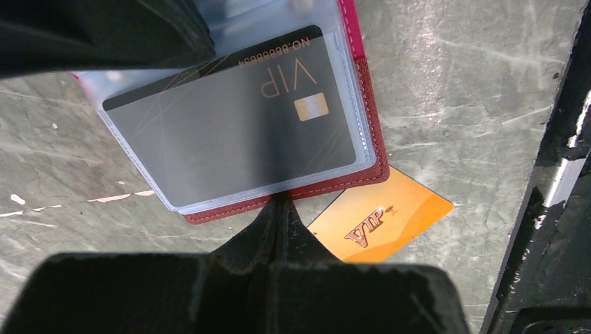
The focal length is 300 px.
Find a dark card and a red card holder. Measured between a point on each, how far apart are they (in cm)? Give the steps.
Dark card: pixel (235, 128), depth ≈ 11.4 cm
Red card holder: pixel (372, 175), depth ≈ 13.4 cm
Difference across the image ≈ 6.0 cm
Depth difference = 13.4 - 11.4 = 2.0 cm
Total distance = √(difference across the image² + depth difference²) = √(6.0² + 2.0²) = 6.3 cm
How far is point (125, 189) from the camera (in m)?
0.150
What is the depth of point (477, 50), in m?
0.106
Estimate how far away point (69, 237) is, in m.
0.174
